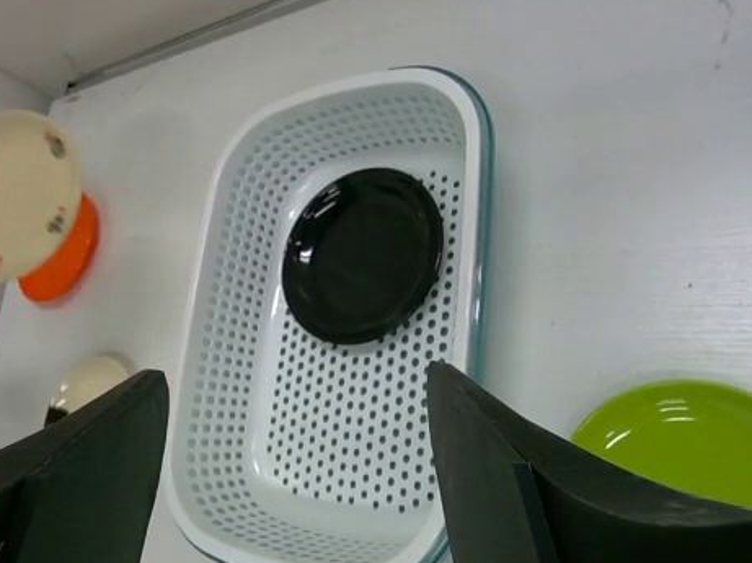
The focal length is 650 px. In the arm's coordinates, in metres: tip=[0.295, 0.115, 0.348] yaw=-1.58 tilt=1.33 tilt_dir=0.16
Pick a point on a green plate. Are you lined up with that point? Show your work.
Green plate: at (710, 439)
Spot straight below the gripper: (607, 494)
Offset right in the image ~ 0.062 m
Offset up in the image ~ 0.027 m
Image right, in the arm's axes = (cos(yaw), sin(yaw)) = (cos(-1.58), sin(-1.58)) = (-0.009, -1.000)
Image up, in the arm's axes = (-sin(yaw), cos(yaw)) = (1.000, -0.009)
Move = offset right * image right + offset up * image up = 0.062 * (-0.009, -1.000) + 0.027 * (1.000, -0.009) = (0.026, -0.062) m
New position = tip + move = (0.295, 0.115) + (0.026, -0.062) = (0.321, 0.053) m
Length of the move = sqrt(0.026**2 + (-0.062)**2) = 0.067 m
Lined up (within 0.02 m)? 0.067 >= 0.02, so no
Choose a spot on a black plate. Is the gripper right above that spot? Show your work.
Black plate: at (366, 243)
Spot straight below the gripper: (607, 494)
Offset right in the image ~ -0.145 m
Offset up in the image ~ 0.203 m
Image right, in the arm's axes = (cos(yaw), sin(yaw)) = (cos(-1.58), sin(-1.58)) = (-0.009, -1.000)
Image up, in the arm's axes = (-sin(yaw), cos(yaw)) = (1.000, -0.009)
Move = offset right * image right + offset up * image up = -0.145 * (-0.009, -1.000) + 0.203 * (1.000, -0.009) = (0.204, 0.143) m
New position = tip + move = (0.295, 0.115) + (0.204, 0.143) = (0.499, 0.258) m
Length of the move = sqrt(0.204**2 + 0.143**2) = 0.249 m
Lined up (within 0.02 m)? 0.249 >= 0.02, so no
